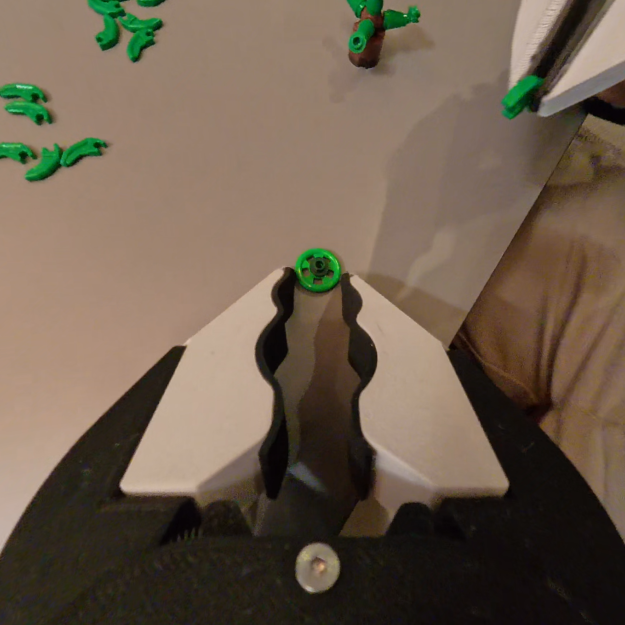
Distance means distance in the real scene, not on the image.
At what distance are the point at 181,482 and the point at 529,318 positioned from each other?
0.525 feet

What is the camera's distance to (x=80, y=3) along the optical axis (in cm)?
18.5

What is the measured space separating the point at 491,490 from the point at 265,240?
0.407ft

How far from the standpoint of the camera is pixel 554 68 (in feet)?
0.27

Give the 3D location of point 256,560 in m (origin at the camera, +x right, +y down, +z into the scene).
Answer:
(-0.007, 0.034, 0.051)

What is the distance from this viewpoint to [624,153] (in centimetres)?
102.8

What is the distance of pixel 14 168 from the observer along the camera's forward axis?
0.16m

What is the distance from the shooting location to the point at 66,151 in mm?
159

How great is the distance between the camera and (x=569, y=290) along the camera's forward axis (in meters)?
0.17

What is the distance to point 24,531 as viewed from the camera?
2.34 inches

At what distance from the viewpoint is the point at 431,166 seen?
174 mm

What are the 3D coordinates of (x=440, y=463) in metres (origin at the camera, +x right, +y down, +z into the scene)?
(0.024, 0.028, 0.067)

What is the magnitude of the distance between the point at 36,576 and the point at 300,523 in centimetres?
9.1

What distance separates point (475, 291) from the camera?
15.7cm

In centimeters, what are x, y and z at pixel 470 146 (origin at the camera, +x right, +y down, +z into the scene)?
(7.8, -8.2, 17.8)
